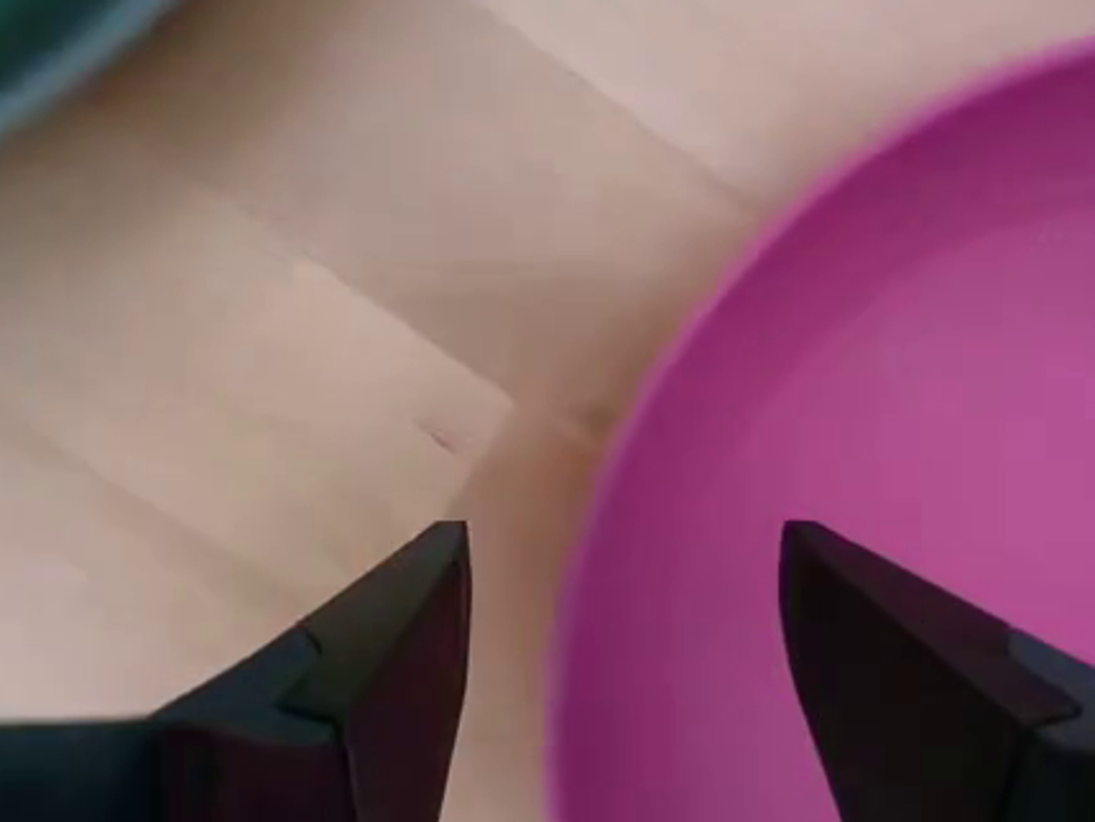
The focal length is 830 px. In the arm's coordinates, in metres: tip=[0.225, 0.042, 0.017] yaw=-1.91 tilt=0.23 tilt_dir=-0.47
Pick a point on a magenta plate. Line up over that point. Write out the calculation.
Magenta plate: pixel (1022, 368)
Spot straight below the gripper: (616, 521)
Error right in the image ≈ 0.069 m
Error up in the image ≈ 0.025 m
Image right, in the arm's axes = (cos(yaw), sin(yaw)) = (cos(-1.91), sin(-1.91)) = (-0.333, -0.943)
Image up, in the arm's axes = (-sin(yaw), cos(yaw)) = (0.943, -0.333)
Move = error right · image right + error up · image up = 0.069 · (-0.333, -0.943) + 0.025 · (0.943, -0.333) = (0.001, -0.073) m
Target = tip + move = (0.225, 0.042) + (0.001, -0.073) = (0.226, -0.031) m
Distance to move = √(0.001² + (-0.073)²) = 0.073 m
Already lined up (within 0.02 m)? 0.073 ≥ 0.02, so no
